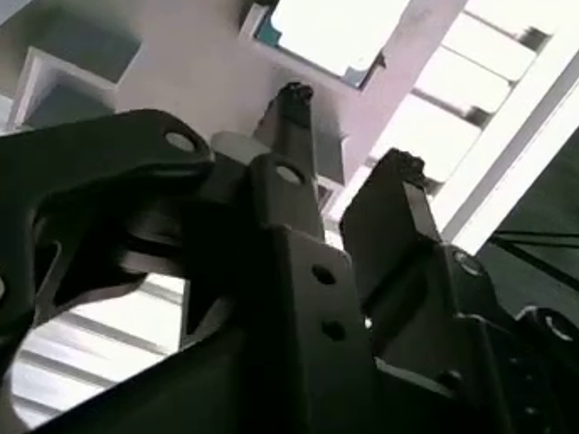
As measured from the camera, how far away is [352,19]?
9.72 inches

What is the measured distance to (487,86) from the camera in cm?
28.4

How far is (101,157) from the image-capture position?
0.322ft

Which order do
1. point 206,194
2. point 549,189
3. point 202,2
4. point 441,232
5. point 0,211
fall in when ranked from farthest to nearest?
1. point 549,189
2. point 441,232
3. point 202,2
4. point 206,194
5. point 0,211

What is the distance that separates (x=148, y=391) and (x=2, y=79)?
250 millimetres

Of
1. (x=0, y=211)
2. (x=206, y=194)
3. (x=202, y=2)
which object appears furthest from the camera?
(x=202, y=2)

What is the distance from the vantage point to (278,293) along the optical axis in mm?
85

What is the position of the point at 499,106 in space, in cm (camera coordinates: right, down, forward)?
(9.2, -4.8, 29.1)

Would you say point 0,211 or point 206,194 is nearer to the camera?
point 0,211

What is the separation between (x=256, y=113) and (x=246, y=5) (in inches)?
1.85

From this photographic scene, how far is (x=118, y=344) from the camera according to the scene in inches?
14.74

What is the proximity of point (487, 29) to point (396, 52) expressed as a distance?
0.039 metres

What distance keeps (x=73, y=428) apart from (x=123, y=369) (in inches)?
13.26

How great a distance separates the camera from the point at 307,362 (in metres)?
0.075

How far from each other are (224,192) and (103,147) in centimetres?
2.1

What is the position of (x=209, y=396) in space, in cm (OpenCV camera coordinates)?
(-0.9, 2.0, 7.4)

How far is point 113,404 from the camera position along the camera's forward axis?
6.9 centimetres

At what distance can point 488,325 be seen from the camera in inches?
3.92

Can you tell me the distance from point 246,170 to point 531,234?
3.869 ft

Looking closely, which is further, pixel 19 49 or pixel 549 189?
pixel 549 189

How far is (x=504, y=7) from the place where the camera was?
10.46 inches

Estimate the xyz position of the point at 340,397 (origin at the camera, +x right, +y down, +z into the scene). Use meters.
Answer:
(0.006, 0.019, 0.073)

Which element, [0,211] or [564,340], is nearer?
[0,211]
